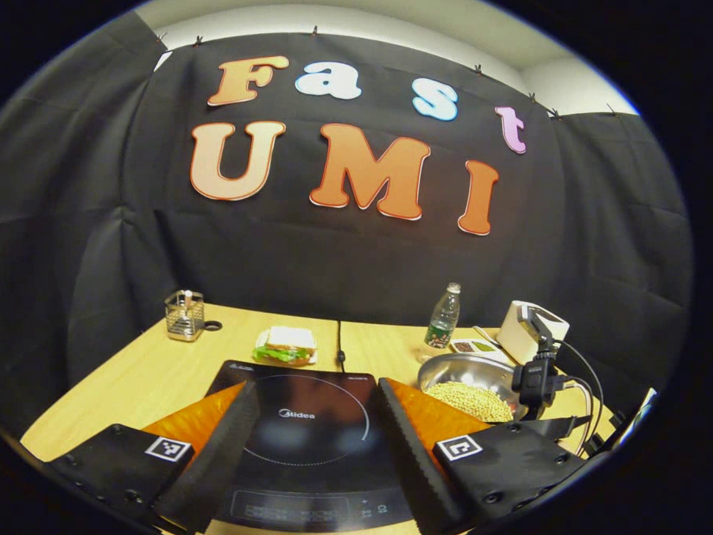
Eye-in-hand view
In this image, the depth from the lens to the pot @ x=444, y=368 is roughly 46 cm.
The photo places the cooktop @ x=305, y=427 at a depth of 26 cm.
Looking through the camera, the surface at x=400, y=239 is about 79 cm away.
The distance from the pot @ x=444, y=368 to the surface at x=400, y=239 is 46 cm.
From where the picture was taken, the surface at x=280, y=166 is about 69 cm away.
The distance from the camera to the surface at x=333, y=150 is 70 cm.
